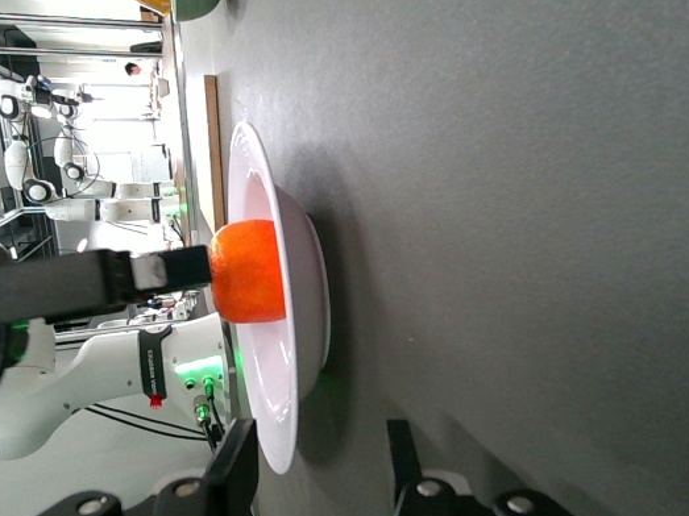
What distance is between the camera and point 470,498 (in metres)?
0.118

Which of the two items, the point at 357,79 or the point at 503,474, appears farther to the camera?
the point at 357,79

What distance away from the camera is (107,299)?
0.836 ft

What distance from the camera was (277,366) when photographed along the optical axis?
1.177 ft

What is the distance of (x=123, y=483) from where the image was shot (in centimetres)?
88.8

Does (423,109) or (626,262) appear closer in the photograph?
(626,262)

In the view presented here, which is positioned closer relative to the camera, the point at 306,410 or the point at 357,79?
the point at 357,79

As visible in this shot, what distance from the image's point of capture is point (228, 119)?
24.30 inches

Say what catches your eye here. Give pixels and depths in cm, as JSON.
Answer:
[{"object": "orange", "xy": [249, 273], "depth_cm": 27.9}]

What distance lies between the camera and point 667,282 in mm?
91

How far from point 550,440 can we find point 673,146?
0.237 ft

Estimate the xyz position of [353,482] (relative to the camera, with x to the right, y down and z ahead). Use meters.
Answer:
(0.005, 0.123, 0.274)

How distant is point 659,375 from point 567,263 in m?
0.030

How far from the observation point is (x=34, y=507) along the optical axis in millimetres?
839

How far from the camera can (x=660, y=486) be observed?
0.094m

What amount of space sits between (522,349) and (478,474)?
0.048 metres

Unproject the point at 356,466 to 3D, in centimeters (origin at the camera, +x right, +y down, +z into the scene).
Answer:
(0.6, 11.0, 26.4)

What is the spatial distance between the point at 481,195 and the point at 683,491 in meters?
0.083
